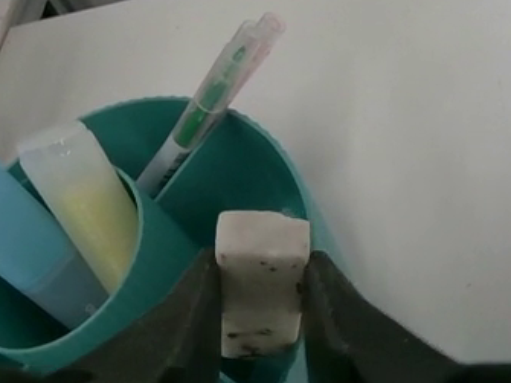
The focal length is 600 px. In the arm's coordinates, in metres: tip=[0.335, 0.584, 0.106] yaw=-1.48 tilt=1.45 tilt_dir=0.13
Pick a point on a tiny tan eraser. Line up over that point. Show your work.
Tiny tan eraser: pixel (261, 244)
Where the gripper would land: (263, 267)
Error right in the image ≈ 0.003 m
Error up in the image ≈ 0.000 m
Image right, in the arm's axes = (cos(yaw), sin(yaw)) = (cos(-1.48), sin(-1.48)) = (0.091, -0.996)
Image up, in the arm's axes = (-sin(yaw), cos(yaw)) = (0.996, 0.091)
Move = error right · image right + error up · image up = 0.003 · (0.091, -0.996) + 0.000 · (0.996, 0.091) = (0.000, -0.003) m
Target = tip + move = (0.335, 0.584) + (0.000, -0.003) = (0.335, 0.581) m
Length of the move = √(0.000² + (-0.003)²) = 0.003 m
Lined up before moving (within 0.02 m)? 0.003 < 0.02, so yes
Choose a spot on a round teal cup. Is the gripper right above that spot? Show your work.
Round teal cup: pixel (238, 171)
Where the gripper would land: (263, 267)
Error right in the image ≈ -0.022 m
Error up in the image ≈ 0.058 m
Image right, in the arm's axes = (cos(yaw), sin(yaw)) = (cos(-1.48), sin(-1.48)) = (0.091, -0.996)
Image up, in the arm's axes = (-sin(yaw), cos(yaw)) = (0.996, 0.091)
Move = error right · image right + error up · image up = -0.022 · (0.091, -0.996) + 0.058 · (0.996, 0.091) = (0.056, 0.027) m
Target = tip + move = (0.335, 0.584) + (0.056, 0.027) = (0.391, 0.611) m
Length of the move = √(0.056² + 0.027²) = 0.062 m
Lined up (within 0.02 m)? 0.062 ≥ 0.02, so no
